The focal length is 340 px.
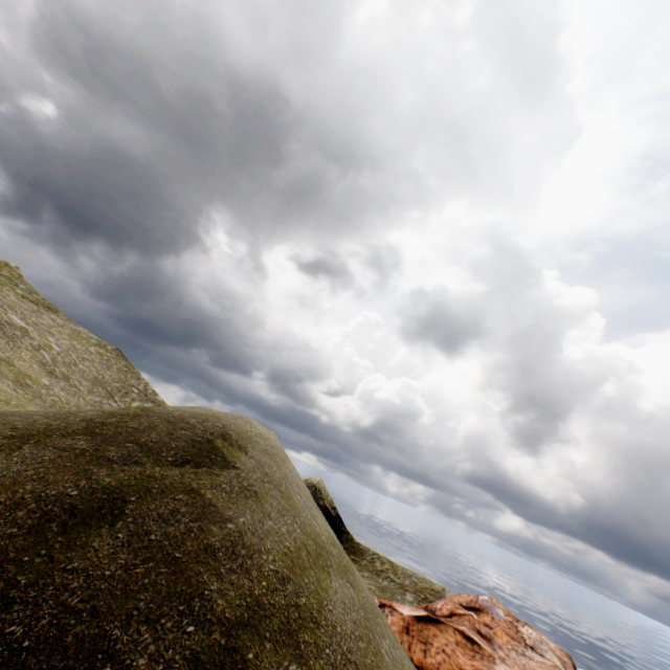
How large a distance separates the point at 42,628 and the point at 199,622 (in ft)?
5.71

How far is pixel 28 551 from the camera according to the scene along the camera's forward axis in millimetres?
4621

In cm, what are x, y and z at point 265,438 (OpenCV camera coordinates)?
(-213, 315, 1024)

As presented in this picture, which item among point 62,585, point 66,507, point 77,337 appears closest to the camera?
point 62,585

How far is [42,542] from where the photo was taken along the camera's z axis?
478 centimetres

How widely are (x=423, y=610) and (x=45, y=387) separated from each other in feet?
88.6

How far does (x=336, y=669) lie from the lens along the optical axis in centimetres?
526

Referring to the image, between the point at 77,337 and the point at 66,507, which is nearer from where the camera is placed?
the point at 66,507

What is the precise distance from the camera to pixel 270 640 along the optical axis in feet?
15.9

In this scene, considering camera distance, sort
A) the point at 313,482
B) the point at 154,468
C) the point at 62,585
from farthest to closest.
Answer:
the point at 313,482 > the point at 154,468 > the point at 62,585

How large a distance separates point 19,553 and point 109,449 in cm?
248

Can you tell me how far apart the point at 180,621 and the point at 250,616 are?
3.30 ft

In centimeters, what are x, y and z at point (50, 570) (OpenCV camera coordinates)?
(-378, 313, 446)

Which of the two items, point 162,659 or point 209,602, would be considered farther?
point 209,602

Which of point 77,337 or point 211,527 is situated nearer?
point 211,527

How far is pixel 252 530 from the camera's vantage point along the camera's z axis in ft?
20.5

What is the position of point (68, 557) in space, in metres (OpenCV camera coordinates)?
(-3.71, 3.10, 4.66)

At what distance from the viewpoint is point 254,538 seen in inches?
240

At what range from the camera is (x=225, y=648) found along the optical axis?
4379mm

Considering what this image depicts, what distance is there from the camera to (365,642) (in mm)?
6355

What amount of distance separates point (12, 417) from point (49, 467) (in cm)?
321

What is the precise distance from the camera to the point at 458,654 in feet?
40.7

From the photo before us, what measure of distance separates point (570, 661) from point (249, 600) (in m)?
31.6
